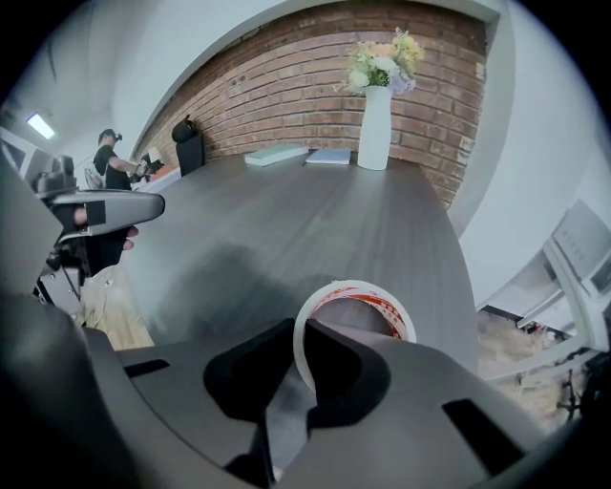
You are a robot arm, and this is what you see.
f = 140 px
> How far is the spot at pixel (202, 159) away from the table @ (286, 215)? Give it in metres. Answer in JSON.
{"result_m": 1.024}
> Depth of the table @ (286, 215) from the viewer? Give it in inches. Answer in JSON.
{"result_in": 9.1}
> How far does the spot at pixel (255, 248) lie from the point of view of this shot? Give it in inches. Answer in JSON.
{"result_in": 7.2}
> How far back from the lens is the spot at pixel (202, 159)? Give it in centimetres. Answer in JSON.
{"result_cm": 77.7}
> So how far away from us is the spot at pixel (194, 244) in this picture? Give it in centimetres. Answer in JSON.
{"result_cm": 20.3}
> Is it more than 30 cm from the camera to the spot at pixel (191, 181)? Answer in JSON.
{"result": true}
